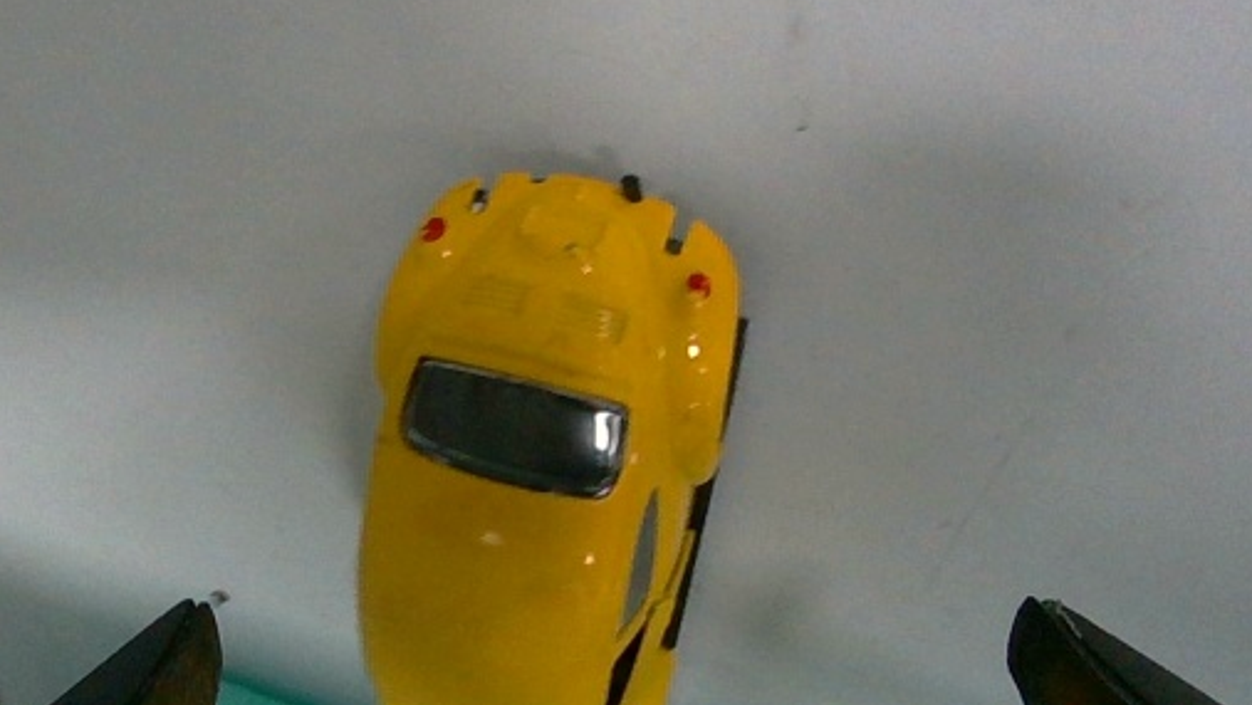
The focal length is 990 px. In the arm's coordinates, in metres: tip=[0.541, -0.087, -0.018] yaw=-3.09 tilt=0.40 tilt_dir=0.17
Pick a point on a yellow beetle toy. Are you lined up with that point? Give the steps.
Yellow beetle toy: at (543, 483)
Where the gripper would land: (616, 569)
Gap right in the image ≈ -0.009 m
Gap up in the image ≈ 0.008 m
Image right, in the arm's axes = (cos(yaw), sin(yaw)) = (cos(-3.09), sin(-3.09)) = (-0.999, -0.052)
Image up, in the arm's axes = (-sin(yaw), cos(yaw)) = (0.052, -0.999)
Move = gap right · image right + gap up · image up = -0.009 · (-0.999, -0.052) + 0.008 · (0.052, -0.999) = (0.009, -0.008) m
Goal = tip + move = (0.541, -0.087) + (0.009, -0.008) = (0.550, -0.095) m
Distance to move = √(0.009² + (-0.008)²) = 0.012 m
Lined up (within 0.02 m)? 0.012 < 0.02, so yes
